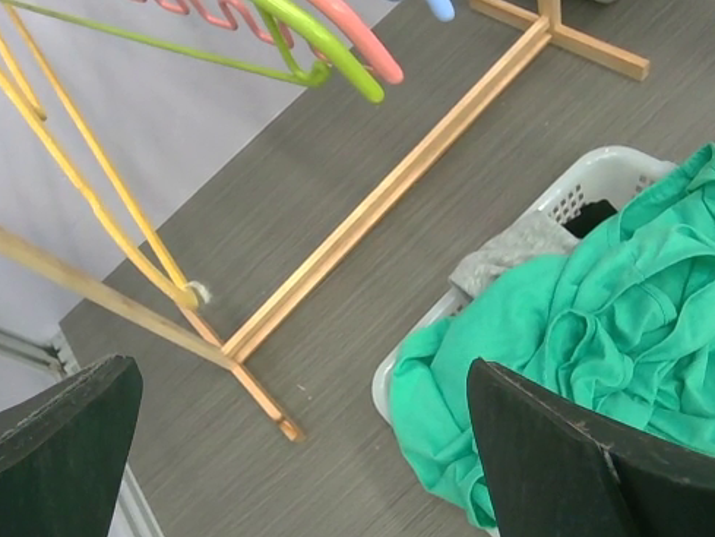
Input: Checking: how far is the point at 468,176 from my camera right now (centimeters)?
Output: 73.0 centimetres
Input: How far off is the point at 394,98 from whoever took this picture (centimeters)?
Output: 82.1 centimetres
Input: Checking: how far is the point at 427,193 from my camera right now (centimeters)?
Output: 73.8 centimetres
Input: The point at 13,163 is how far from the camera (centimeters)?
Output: 67.1 centimetres
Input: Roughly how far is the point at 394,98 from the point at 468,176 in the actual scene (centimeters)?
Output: 17.7 centimetres
